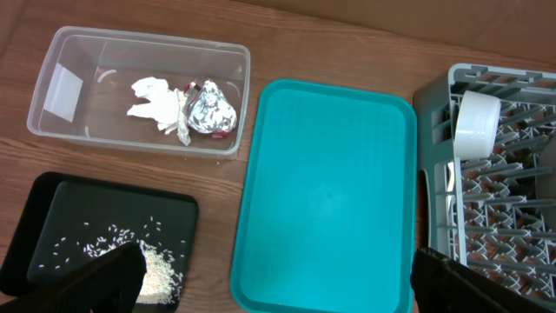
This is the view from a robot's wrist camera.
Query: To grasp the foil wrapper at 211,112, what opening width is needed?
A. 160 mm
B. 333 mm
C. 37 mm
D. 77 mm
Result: D
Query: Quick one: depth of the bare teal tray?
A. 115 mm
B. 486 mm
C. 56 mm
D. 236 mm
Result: B
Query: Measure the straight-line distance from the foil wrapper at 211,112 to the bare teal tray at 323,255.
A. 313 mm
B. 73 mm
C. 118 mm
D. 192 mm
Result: A
